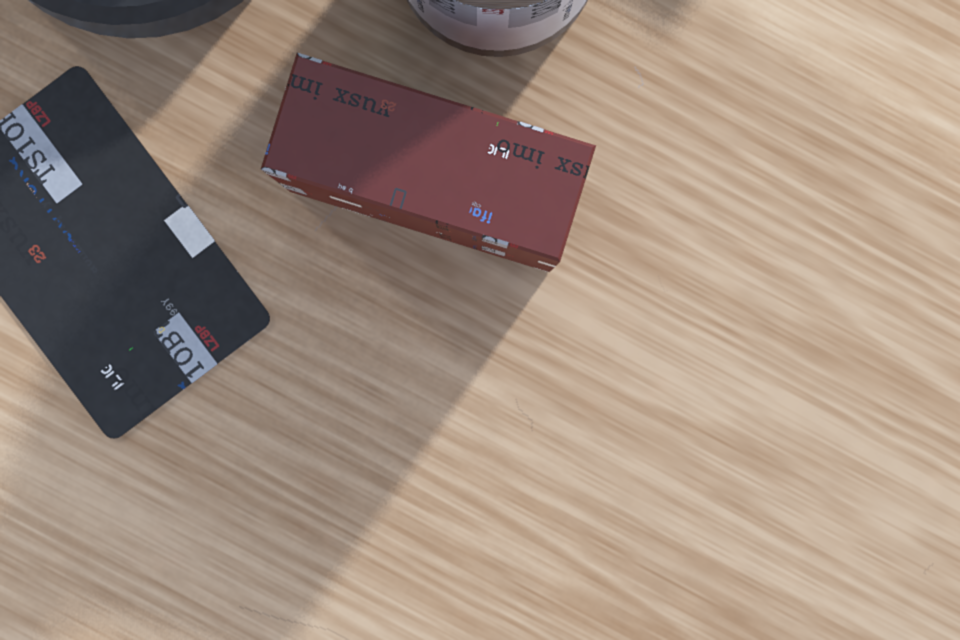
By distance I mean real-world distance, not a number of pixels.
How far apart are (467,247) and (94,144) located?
102 mm

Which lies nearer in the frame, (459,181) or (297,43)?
(459,181)

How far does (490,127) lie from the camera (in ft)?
1.79

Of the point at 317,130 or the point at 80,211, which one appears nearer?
the point at 317,130

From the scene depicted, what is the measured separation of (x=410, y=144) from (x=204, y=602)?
15.4 cm

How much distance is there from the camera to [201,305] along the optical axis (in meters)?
0.63

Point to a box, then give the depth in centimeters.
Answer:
(427,163), 54.5 centimeters

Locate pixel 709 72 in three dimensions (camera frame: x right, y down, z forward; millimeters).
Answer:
(61, -66, 632)

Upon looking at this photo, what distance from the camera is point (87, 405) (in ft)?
2.07

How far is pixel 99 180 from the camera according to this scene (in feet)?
2.07

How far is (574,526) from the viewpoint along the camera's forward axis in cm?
63.1

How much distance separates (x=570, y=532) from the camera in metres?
0.63

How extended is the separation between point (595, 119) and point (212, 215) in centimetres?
10.5

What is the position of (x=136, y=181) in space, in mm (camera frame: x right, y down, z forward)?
(-91, -37, 631)

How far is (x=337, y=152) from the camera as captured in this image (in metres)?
0.55

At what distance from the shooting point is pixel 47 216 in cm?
63.1

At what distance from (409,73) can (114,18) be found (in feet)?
0.27
